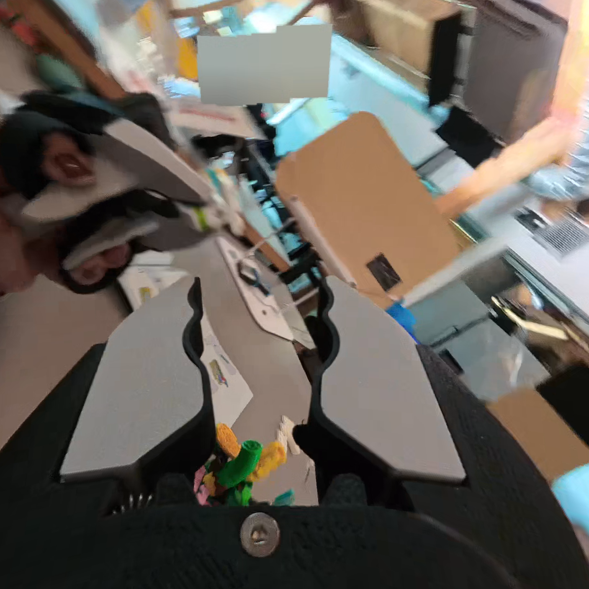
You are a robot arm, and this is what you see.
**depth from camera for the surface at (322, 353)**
From where the picture was taken, the surface at (322, 353) is about 10.7cm away.

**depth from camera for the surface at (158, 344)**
From where the picture was taken, the surface at (158, 344) is about 8.8cm away.

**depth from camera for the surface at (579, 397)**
From where the picture was taken, the surface at (579, 397) is about 141.2cm away.

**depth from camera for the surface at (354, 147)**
From where the picture was taken, the surface at (354, 147) is about 64.9cm away.

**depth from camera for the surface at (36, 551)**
From where the picture was taken, the surface at (36, 551) is about 4.7cm away.

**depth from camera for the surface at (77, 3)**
From where the picture was taken, the surface at (77, 3) is about 47.6cm away.

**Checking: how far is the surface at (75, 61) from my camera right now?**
From the look of it, the surface at (75, 61) is 44.9cm from the camera.

